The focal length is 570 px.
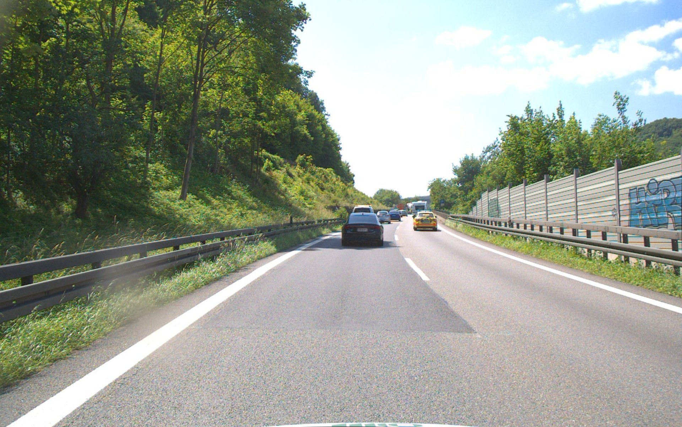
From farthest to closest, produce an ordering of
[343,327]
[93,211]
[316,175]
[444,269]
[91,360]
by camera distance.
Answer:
[316,175], [93,211], [444,269], [343,327], [91,360]

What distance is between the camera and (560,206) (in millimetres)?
25313

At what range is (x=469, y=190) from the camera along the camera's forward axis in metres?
75.7

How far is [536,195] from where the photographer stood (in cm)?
2910

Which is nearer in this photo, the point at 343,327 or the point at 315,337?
the point at 315,337

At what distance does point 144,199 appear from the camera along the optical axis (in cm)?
3100

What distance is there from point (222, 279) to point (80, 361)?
22.9 ft

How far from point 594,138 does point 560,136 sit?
181 cm

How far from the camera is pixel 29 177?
26210 millimetres

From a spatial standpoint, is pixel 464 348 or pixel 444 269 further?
pixel 444 269

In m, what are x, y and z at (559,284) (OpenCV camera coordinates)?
(4.89, 1.62, 13.17)

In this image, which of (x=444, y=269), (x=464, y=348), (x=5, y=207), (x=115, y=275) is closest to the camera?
(x=464, y=348)

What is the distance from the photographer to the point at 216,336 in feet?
22.6

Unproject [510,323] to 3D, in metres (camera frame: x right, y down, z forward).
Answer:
(2.34, 1.55, 8.18)

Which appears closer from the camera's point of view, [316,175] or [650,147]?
[650,147]

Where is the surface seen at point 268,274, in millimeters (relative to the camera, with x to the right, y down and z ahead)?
(-1873, 1478, 13742)

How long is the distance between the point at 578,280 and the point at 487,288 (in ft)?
10.5

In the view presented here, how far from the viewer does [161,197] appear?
3262 cm

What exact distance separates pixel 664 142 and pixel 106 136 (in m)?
23.9

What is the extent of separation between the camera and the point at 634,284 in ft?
43.3

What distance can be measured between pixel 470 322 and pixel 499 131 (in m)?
31.3

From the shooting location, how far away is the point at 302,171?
6774 centimetres

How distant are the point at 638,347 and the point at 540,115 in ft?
104
